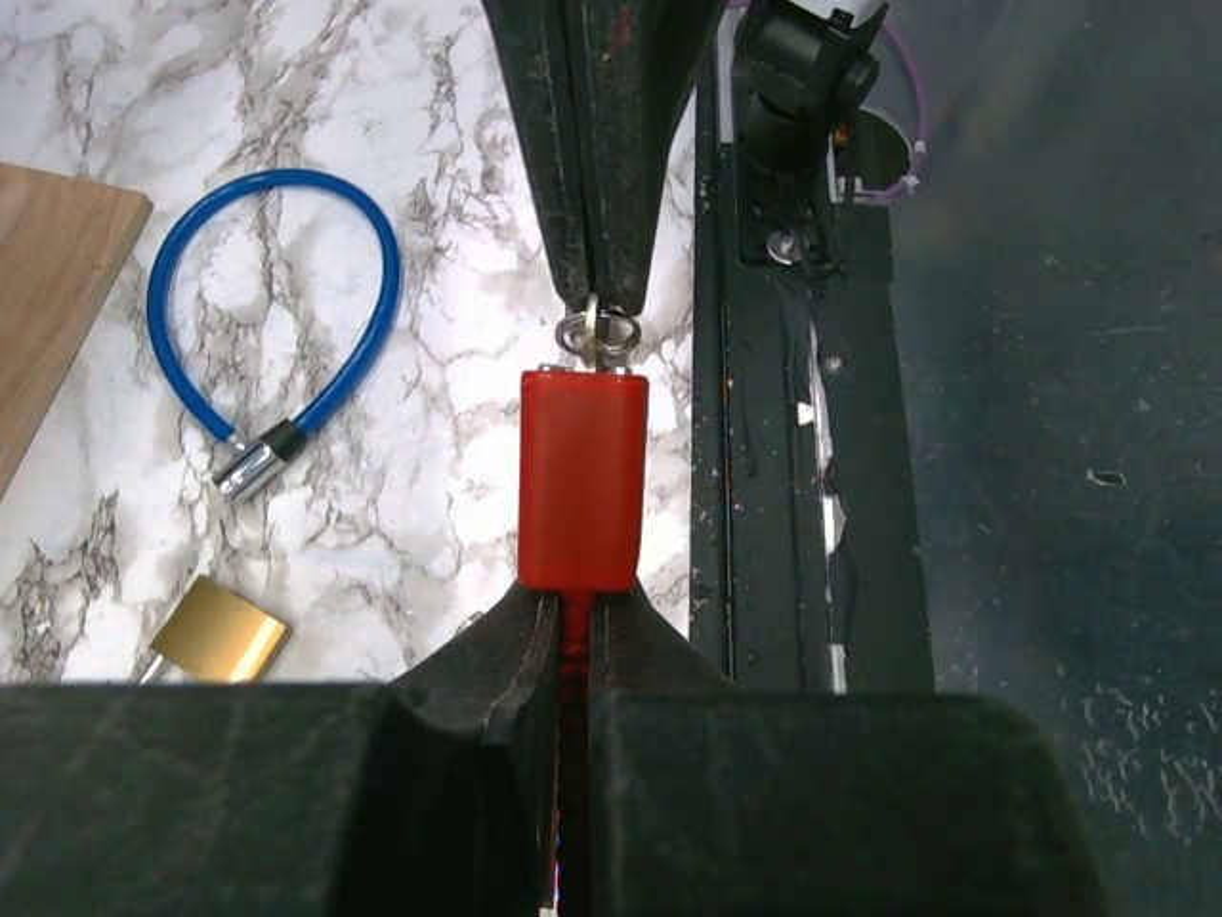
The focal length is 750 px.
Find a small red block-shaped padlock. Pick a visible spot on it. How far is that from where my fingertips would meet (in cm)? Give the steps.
Where the fingertips would meet: pixel (584, 562), depth ≈ 14.9 cm
Small red block-shaped padlock: pixel (583, 419), depth ≈ 10.1 cm
Forward = object depth - fingertip depth = 10.1 - 14.9 = -4.8 cm
Right of the fingertips ≈ 0.2 cm
Down from the fingertips ≈ -2.5 cm
Total distance = √(forward² + right² + down²) = √((-4.8)² + 0.2² + (-2.5)²) = 5.4 cm
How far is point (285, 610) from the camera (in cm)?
46.4
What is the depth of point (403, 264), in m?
0.545
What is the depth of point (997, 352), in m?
0.535
